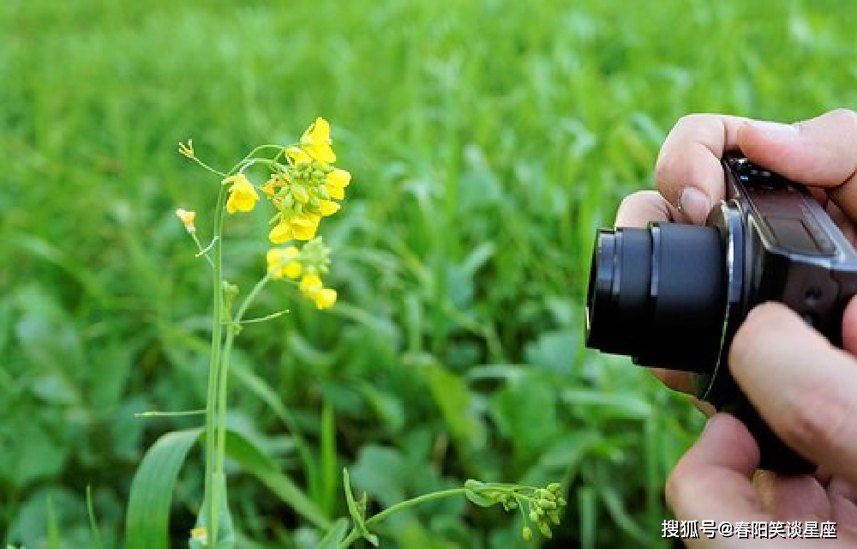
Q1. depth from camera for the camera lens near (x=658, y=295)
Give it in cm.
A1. That's 45.7 centimeters.

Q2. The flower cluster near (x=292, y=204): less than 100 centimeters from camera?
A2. yes

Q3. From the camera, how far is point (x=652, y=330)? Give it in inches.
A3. About 18.1 inches.

